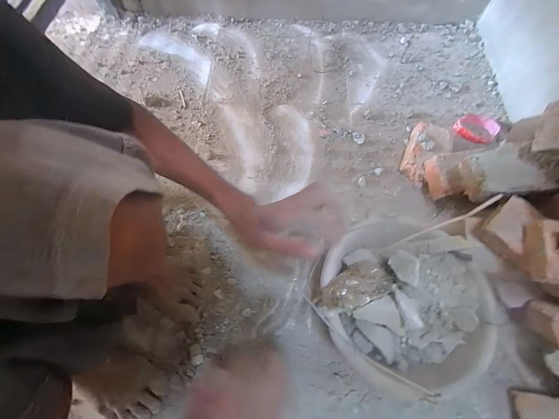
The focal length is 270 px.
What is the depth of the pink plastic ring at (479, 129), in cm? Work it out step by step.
Opposite edges: (453, 124), (499, 133)
True size ≈ 11.9 cm
Size in the image = sqrt((499 - 453)^2 + (133 - 124)^2) = 47 px
Distance from the camera = focal length * true size / size in the image = 270 * 11.9 / 47 = 68.4 cm
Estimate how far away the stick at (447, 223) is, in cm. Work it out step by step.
Opposite edges: (384, 251), (503, 196)
True size ≈ 20.5 cm
Size in the image = sqrt((503 - 384)^2 + (251 - 196)^2) = 131 px
Distance from the camera = focal length * true size / size in the image = 270 * 20.5 / 131 = 42.3 cm
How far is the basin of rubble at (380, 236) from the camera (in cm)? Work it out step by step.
Opposite edges: (408, 221), (408, 399)
True size ≈ 26.0 cm
Size in the image = 399 - 221 = 178 px
Distance from the camera = focal length * true size / size in the image = 270 * 26.0 / 178 = 39.4 cm
